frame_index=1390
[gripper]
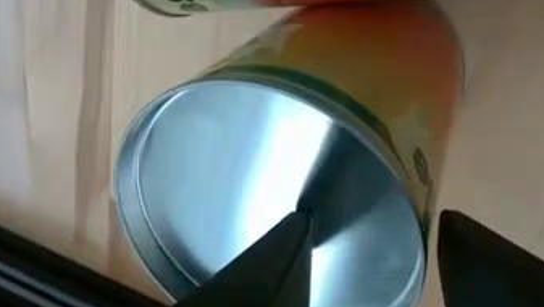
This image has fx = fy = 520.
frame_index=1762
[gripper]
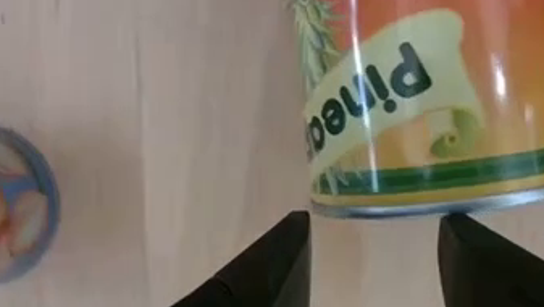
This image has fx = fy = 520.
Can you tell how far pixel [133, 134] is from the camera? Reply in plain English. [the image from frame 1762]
I'd estimate 22 centimeters.

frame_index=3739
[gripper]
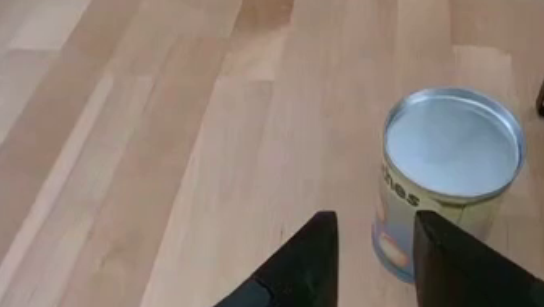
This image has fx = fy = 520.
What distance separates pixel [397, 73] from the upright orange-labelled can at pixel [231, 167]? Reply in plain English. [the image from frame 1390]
approx 4 centimeters

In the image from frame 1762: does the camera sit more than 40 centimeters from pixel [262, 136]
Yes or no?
no

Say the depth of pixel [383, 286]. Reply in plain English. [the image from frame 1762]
Roughly 17 centimeters.

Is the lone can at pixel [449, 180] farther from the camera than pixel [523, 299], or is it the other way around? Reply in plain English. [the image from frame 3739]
The lone can at pixel [449, 180] is farther.

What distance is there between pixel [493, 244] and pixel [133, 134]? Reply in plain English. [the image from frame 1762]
Approximately 17 centimeters.

